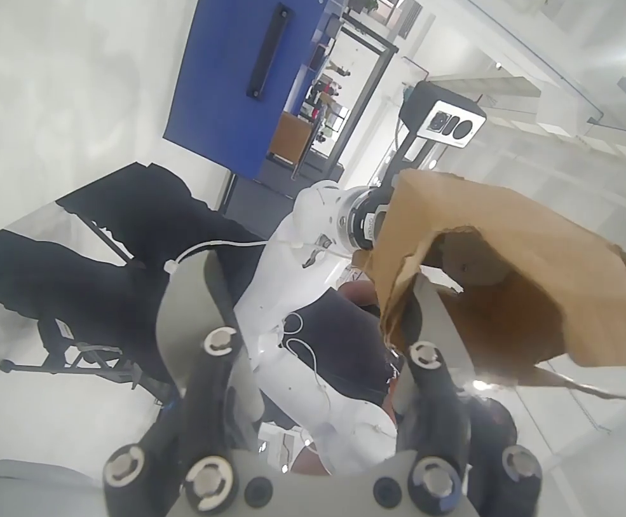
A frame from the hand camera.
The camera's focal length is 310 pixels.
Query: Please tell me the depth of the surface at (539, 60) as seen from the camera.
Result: 455.4 centimetres
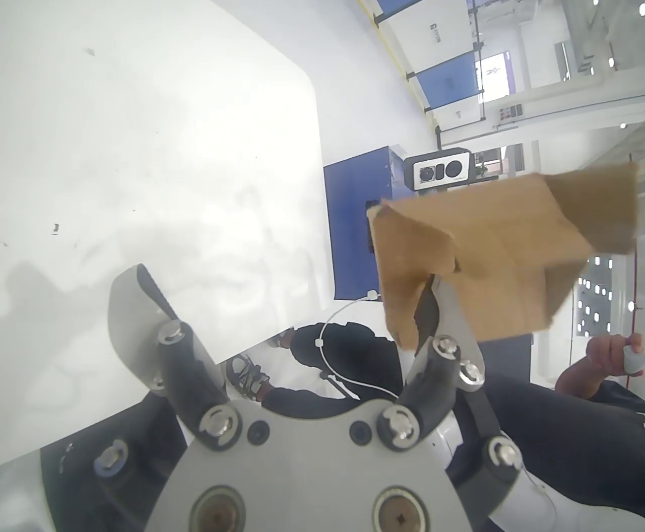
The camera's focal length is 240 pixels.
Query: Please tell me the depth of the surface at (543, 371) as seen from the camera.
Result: 492.2 centimetres
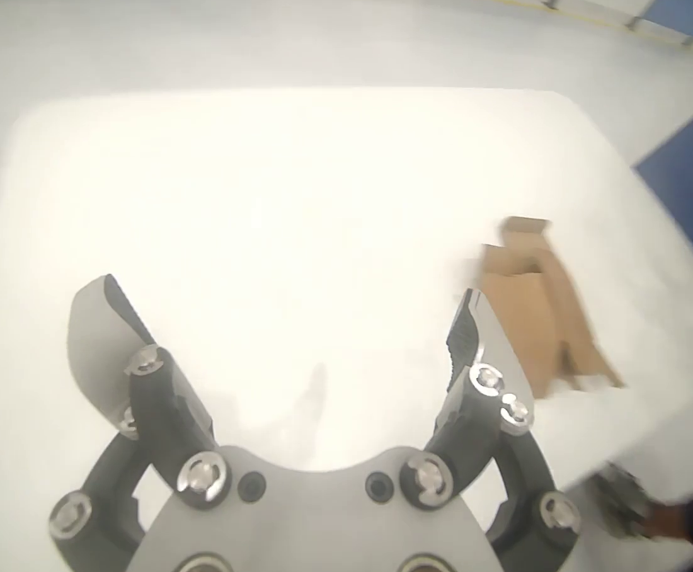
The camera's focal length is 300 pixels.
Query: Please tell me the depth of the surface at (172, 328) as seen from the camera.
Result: 26.7 centimetres
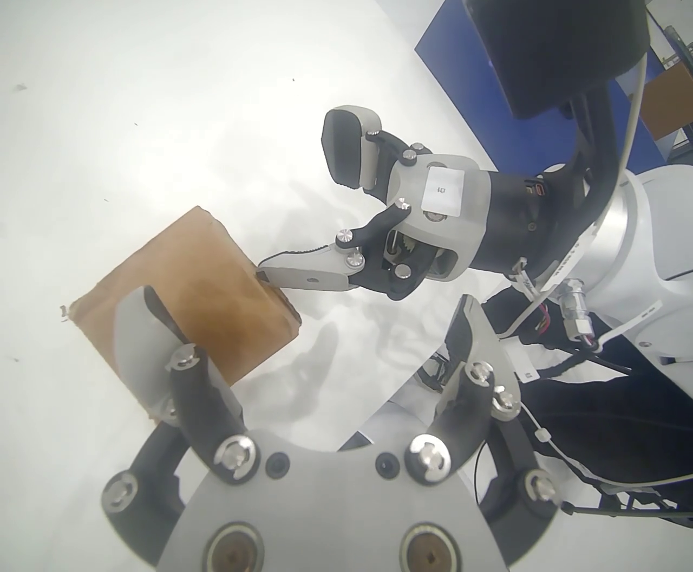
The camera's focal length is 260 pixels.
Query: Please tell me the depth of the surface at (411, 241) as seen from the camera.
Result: 13.6 centimetres
